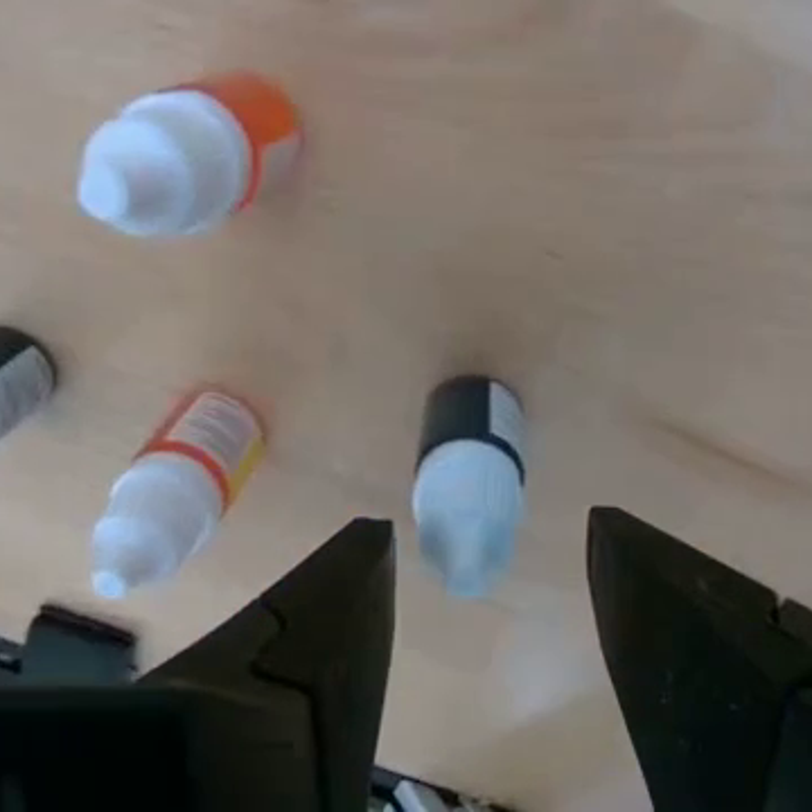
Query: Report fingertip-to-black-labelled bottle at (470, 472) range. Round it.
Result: 1 cm
